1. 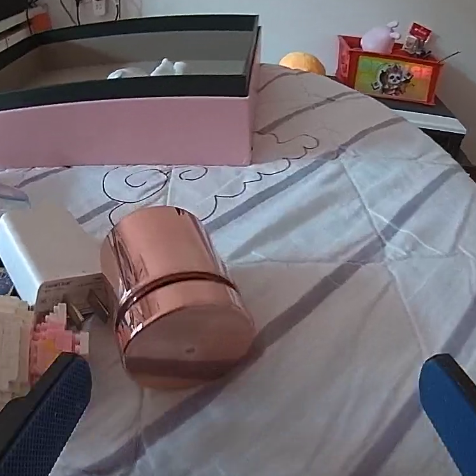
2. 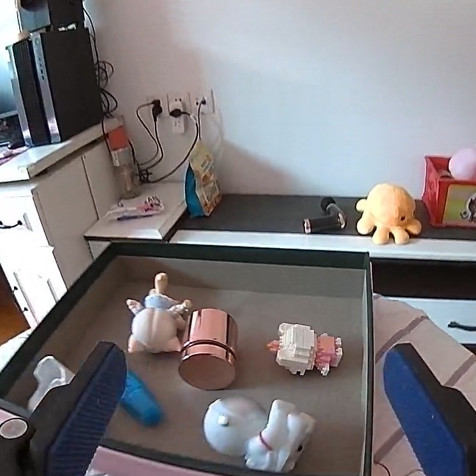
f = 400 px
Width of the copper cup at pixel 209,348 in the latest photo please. roughly 1.7 inches
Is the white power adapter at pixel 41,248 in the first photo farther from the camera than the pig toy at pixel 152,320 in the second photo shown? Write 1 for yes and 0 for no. 0
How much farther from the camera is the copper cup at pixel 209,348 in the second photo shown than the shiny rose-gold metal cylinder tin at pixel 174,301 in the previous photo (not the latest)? 7.0 inches
